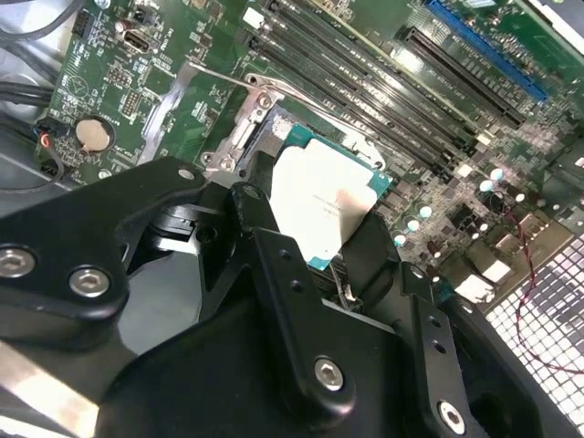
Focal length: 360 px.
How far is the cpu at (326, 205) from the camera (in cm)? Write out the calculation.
Real size ≈ 4.3 cm
Edge pixels: (273, 169), (357, 227)
Apparent size = √((357 − 273)² + (227 − 169)²) = 102 px
Distance from the camera = focal length × real size / apparent size = 360 × 4.3 / 102 = 15.2 cm
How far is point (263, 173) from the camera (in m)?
0.134
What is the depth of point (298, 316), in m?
0.071
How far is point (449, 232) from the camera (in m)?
0.260
